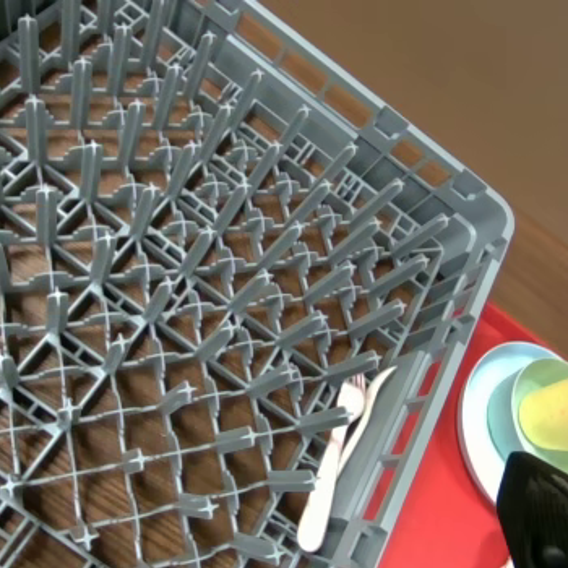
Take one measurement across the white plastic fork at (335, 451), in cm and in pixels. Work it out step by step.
True span ≈ 14.9 cm
Opposite edges: (306, 551), (358, 375)
Apparent span = sqrt((358 - 306)^2 + (551 - 375)^2) = 184 px
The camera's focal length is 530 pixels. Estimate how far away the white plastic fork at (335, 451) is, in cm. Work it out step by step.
Depth = focal length * true span / apparent span = 530 * 14.9 / 184 = 42.9 cm
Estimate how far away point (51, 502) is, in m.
0.37
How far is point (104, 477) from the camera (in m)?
0.39
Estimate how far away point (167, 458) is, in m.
0.41
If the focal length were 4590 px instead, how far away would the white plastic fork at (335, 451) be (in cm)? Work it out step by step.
Depth = focal length * true span / apparent span = 4590 * 14.9 / 184 = 371.7 cm
